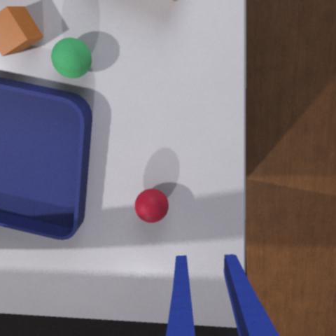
Which is the more distant of the block located at column 12, row 30 and the tray located at column 22, row 154?
the tray
The ball located at column 71, row 57 and the surface at column 252, row 229: how much farther off is the second one?
around 917 millimetres
What's the distance to the surface at column 35, row 109 from the camera position?
around 425 millimetres
Distance of the surface at column 223, row 229 from the lens?
around 450 millimetres
Given the surface at column 269, row 134 and the surface at column 86, row 30, return the one closer to the camera.
the surface at column 86, row 30
distance camera the surface at column 222, row 84
around 382 millimetres
200 millimetres — is the surface at column 159, row 178 closer than that to the camera? (yes/no)
no
Please give distance of the block located at column 12, row 30 from the surface at column 252, row 229.
around 1074 millimetres
